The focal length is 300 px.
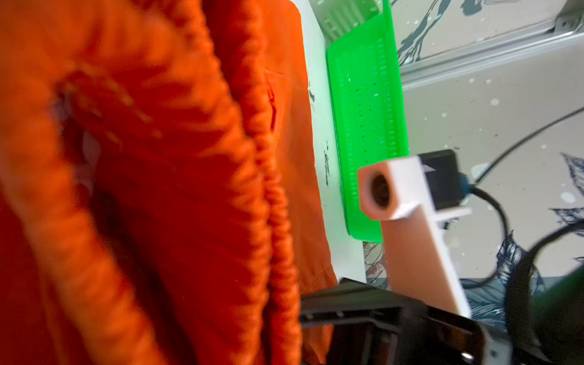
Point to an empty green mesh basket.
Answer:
(366, 108)

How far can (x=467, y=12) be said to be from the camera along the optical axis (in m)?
0.630

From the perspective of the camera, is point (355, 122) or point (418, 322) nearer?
point (418, 322)

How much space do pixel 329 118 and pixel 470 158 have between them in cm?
38.0

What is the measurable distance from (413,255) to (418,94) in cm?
65.5

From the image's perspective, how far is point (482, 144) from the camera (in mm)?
707

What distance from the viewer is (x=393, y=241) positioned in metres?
0.194

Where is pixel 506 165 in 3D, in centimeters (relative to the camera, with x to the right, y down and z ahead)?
(41.1, -2.7, 68.8)

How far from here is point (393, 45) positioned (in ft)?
1.508

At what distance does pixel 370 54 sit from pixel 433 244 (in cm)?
37.2

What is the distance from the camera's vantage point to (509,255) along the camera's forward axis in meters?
0.662

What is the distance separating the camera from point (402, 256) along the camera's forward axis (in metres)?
0.191

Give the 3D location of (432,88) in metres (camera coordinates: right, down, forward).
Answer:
(0.298, -0.189, 0.758)

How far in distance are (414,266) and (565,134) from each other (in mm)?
655

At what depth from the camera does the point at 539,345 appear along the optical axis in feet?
0.604

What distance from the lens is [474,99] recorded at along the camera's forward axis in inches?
28.63

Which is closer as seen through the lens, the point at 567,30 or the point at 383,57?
the point at 383,57
